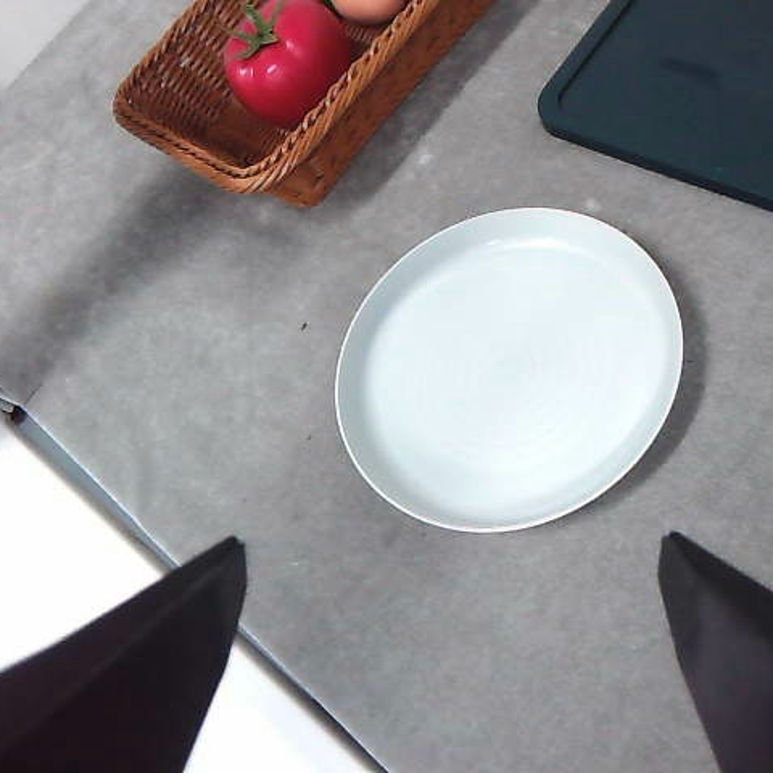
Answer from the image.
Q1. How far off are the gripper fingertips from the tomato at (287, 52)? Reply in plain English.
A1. The separation between the fingertips and the tomato at (287, 52) measures 44.6cm.

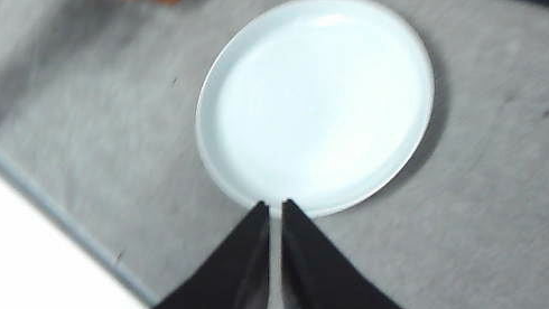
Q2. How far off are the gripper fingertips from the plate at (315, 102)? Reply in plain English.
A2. The separation between the fingertips and the plate at (315, 102) measures 27.5cm.

